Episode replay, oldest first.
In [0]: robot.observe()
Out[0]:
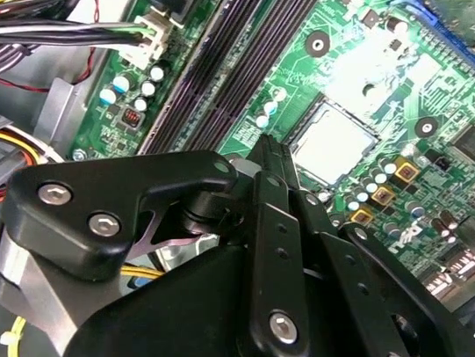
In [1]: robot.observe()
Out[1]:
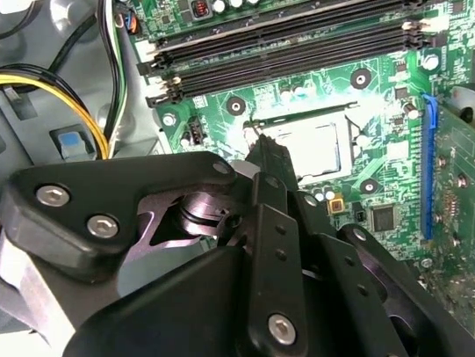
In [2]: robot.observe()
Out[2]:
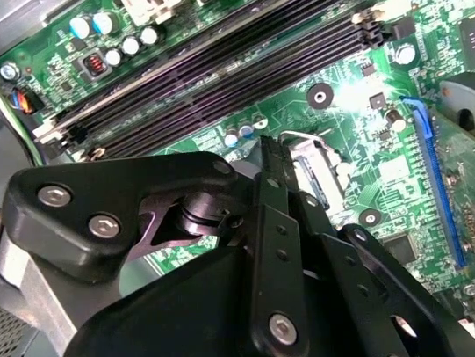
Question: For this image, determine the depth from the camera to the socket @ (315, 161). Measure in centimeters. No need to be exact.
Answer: 17 cm

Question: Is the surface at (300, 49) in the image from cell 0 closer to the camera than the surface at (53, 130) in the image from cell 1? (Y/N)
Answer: Y

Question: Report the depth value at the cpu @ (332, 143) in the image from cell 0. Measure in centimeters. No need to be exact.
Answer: 18 cm

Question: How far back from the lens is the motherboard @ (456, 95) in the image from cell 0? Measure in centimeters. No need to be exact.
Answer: 18 cm

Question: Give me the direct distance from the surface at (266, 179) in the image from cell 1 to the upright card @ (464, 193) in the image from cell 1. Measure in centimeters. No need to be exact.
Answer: 12 cm

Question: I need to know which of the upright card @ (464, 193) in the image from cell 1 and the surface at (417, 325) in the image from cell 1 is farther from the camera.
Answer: the upright card @ (464, 193) in the image from cell 1

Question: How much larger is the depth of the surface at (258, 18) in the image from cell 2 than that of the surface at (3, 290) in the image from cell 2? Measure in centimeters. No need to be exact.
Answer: 5 cm

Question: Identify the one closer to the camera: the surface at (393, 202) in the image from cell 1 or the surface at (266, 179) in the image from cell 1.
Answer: the surface at (266, 179) in the image from cell 1

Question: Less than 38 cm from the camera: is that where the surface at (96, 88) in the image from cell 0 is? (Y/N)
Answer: Y

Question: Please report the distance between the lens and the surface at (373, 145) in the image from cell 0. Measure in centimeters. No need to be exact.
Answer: 19 cm

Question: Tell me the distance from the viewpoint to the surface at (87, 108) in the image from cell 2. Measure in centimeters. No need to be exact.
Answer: 14 cm

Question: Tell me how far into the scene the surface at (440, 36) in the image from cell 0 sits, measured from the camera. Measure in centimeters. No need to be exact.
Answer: 16 cm

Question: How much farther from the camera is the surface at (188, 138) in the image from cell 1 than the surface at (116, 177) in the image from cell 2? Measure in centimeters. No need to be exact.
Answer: 14 cm

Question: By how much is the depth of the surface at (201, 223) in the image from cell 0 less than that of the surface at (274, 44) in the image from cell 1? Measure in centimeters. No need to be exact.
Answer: 8 cm

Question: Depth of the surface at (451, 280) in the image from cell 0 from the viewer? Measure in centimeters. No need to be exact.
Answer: 23 cm

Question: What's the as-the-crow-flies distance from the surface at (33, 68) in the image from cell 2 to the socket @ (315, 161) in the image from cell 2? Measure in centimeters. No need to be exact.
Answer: 14 cm

